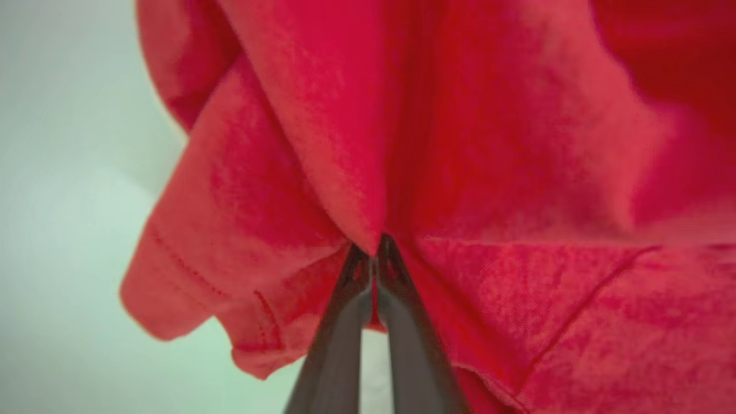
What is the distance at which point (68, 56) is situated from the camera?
87 millimetres

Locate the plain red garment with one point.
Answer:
(489, 144)

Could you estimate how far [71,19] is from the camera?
0.270 feet
